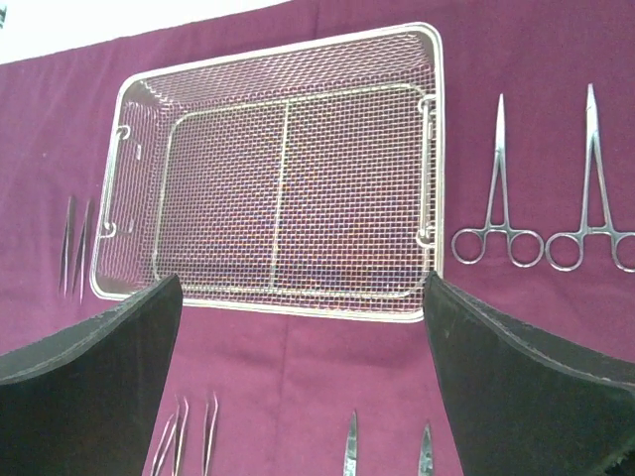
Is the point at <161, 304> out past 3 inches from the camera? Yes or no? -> Yes.
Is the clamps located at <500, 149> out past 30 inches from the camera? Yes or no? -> No.
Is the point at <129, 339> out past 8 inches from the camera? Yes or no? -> No.
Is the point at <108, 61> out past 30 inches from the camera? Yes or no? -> No.
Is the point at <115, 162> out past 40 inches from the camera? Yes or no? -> No.
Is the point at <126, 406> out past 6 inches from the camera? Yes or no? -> No.
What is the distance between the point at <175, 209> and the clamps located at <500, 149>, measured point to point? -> Approximately 13.8 inches.
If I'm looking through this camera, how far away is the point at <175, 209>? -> Approximately 19.6 inches.
